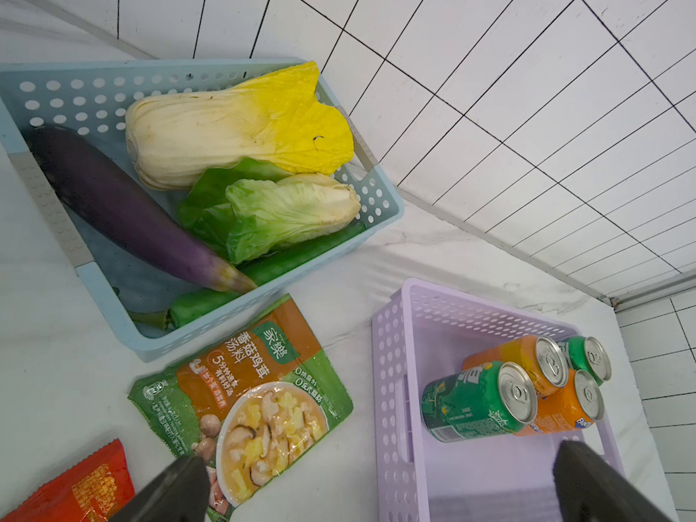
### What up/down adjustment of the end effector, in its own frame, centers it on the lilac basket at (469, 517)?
12.6 in down.

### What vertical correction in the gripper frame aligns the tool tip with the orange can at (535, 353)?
6.3 in down.

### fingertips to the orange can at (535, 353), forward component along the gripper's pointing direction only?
Approx. 9.4 in.

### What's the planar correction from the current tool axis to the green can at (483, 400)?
4.5 in right, 6.4 in down.

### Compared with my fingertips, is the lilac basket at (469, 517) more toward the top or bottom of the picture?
Bottom.

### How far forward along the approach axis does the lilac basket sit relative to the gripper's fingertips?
Approx. 6.7 in.

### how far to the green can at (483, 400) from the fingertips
Approx. 10.5 in.

